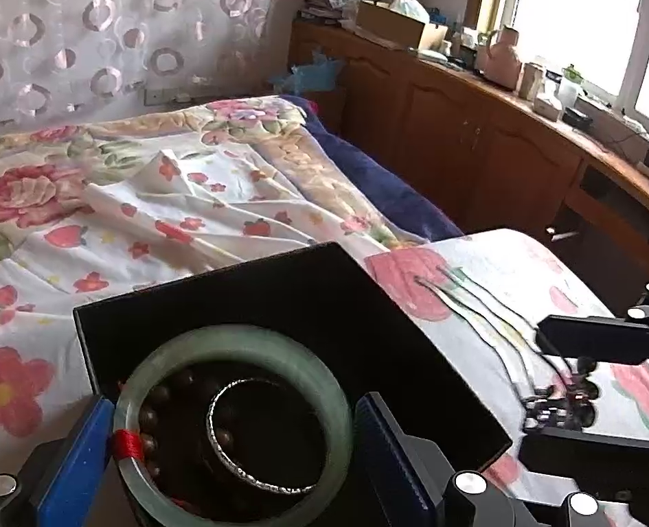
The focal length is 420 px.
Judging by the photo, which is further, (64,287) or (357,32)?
(357,32)

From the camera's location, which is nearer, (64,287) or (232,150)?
(64,287)

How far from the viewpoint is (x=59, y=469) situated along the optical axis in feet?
0.222

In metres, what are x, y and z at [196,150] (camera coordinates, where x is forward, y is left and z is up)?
(0.981, 0.305, 0.282)

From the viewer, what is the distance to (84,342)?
130 millimetres

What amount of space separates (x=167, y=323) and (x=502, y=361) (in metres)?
0.209

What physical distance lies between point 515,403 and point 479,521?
19.2 centimetres

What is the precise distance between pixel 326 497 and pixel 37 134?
1.209 m

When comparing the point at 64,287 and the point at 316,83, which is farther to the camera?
the point at 316,83

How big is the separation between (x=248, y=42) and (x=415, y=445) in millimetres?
2074

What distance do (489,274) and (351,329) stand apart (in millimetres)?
180

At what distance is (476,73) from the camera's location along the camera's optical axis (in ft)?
4.970

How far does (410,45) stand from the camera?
1506 mm

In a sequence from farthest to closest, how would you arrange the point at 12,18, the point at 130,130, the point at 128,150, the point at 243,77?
1. the point at 243,77
2. the point at 12,18
3. the point at 130,130
4. the point at 128,150

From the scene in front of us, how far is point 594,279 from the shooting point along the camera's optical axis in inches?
44.76

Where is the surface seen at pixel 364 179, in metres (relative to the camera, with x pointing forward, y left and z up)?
(1.041, -0.103, 0.208)

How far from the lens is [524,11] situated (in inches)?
59.15

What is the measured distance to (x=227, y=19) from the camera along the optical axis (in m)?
1.684

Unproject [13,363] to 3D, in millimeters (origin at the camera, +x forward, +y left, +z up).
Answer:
(169, 157, -50)

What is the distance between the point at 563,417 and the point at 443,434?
0.185 ft

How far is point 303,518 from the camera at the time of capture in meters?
0.100

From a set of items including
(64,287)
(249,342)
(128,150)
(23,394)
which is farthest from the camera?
(128,150)

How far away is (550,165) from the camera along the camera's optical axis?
3.824 ft
